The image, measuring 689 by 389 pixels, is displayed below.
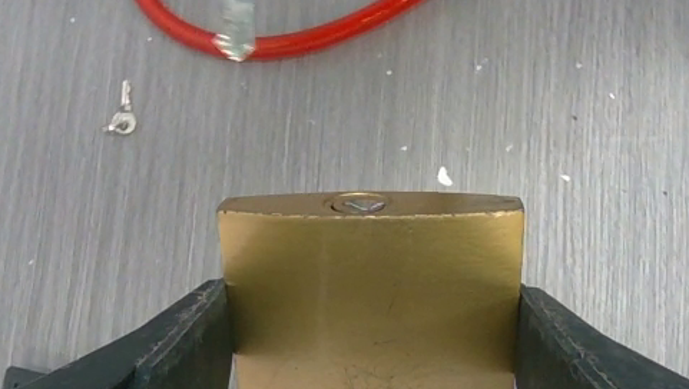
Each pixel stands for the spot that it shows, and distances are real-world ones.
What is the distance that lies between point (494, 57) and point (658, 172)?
0.342 feet

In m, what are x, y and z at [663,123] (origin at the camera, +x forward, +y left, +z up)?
(0.308, -0.164, 0.036)

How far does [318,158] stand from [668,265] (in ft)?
0.627

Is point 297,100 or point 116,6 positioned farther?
point 116,6

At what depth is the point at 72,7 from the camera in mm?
411

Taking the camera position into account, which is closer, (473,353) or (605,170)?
(473,353)

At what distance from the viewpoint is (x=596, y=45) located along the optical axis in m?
0.324

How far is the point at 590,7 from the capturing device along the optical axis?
328 millimetres

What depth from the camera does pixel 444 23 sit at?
347 mm

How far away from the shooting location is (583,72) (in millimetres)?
323

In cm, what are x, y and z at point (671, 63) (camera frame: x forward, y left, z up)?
(31.3, -16.9, 6.8)

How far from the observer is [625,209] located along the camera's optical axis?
1.001 ft

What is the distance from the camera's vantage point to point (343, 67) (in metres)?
0.357

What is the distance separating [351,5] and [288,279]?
0.263 m

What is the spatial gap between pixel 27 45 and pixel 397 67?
0.244 m

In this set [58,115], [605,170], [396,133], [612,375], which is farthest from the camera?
[58,115]

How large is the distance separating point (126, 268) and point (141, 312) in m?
0.028

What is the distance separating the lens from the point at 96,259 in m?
0.373

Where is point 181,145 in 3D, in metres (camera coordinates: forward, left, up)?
(0.373, 0.096, 0.029)

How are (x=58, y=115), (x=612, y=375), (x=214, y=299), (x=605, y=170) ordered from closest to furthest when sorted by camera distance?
(x=612, y=375)
(x=214, y=299)
(x=605, y=170)
(x=58, y=115)

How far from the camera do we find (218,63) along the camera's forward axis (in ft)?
1.238

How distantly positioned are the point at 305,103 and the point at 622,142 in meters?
0.173

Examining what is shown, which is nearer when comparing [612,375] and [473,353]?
[612,375]
